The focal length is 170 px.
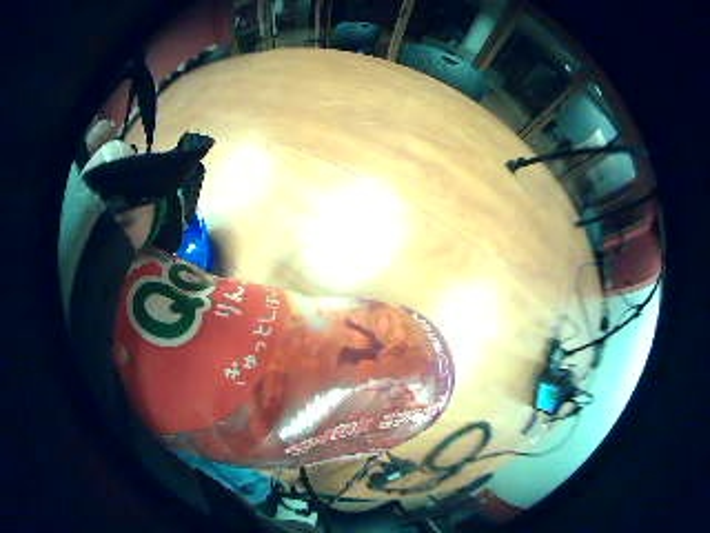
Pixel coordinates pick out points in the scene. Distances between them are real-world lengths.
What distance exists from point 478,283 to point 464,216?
4.55 inches

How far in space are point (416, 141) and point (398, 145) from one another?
0.046m

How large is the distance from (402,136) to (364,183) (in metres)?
0.141

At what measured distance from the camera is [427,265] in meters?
0.230

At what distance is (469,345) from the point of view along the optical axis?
0.690 ft

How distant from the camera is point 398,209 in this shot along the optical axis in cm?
23.7

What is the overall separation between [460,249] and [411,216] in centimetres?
9.8

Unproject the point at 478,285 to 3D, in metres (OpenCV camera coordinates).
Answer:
(0.192, 0.047, 0.235)

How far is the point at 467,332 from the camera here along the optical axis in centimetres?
21.6

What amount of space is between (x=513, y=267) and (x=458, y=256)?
0.145 metres

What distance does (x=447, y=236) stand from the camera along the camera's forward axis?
0.244m

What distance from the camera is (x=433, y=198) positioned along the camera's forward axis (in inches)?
9.97

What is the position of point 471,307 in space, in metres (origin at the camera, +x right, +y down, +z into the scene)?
(0.175, 0.080, 0.226)

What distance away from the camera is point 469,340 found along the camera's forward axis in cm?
21.2

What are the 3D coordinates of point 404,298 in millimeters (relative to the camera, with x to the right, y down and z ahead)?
(60, 57, 218)

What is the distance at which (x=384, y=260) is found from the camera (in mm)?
224

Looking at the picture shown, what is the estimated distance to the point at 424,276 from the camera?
0.746 feet
